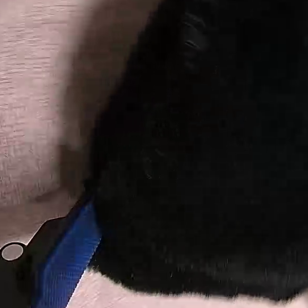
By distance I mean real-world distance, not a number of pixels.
Straight-line distance, pixel (263, 43) to pixel (258, 12): 0.5 in.
In this image, the depth of pixel (258, 12) is roughly 4.0 in.
Pixel (263, 43) lies at roughly 4.1 in from the camera.
From where the picture was taken, pixel (97, 101) is about 5.3 in away.
The real-world distance between pixel (86, 5) and pixel (0, 149) is approximately 2.6 in.
The actual distance between pixel (86, 118) and pixel (52, 81) is close to 0.8 in.
Relative to the camera, pixel (0, 149) sits at a depth of 4.7 in.
